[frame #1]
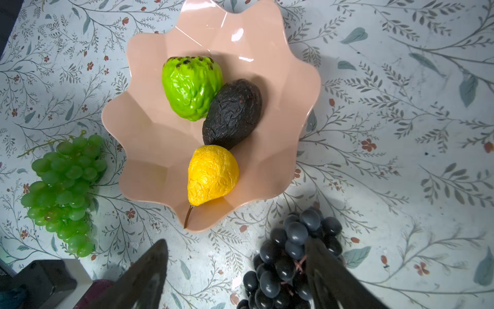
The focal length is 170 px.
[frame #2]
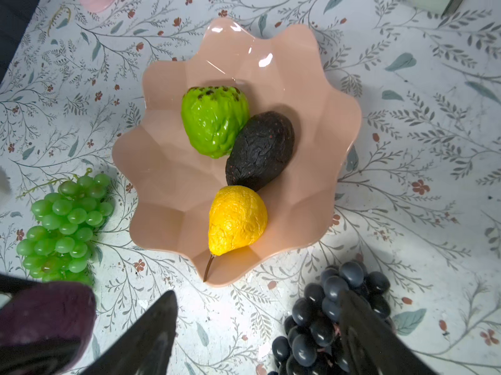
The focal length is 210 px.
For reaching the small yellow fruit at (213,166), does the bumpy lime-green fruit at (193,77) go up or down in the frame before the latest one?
Down.
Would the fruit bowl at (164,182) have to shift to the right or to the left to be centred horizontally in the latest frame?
Right.
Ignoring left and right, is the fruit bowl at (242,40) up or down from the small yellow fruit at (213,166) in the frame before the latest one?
Up.
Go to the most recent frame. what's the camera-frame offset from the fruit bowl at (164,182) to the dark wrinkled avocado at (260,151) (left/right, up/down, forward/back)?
Right by 11.3 cm; up by 2.7 cm; back by 4.8 cm.
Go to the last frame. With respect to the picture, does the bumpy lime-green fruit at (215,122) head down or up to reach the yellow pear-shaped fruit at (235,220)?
Down.
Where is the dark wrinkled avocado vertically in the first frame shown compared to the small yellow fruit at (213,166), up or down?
Up.
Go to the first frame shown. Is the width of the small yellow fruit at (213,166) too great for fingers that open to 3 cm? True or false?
True.
